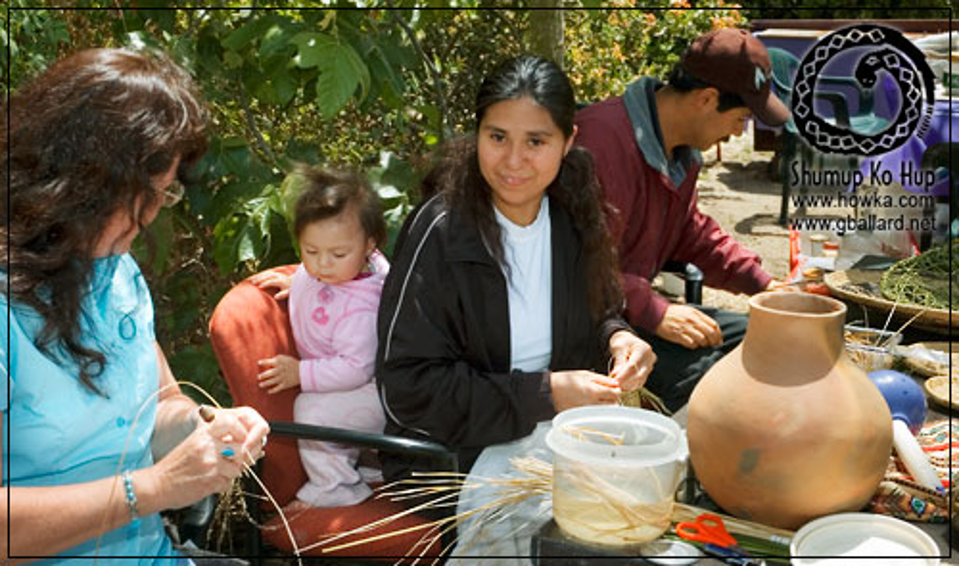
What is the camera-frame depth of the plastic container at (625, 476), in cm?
151.1
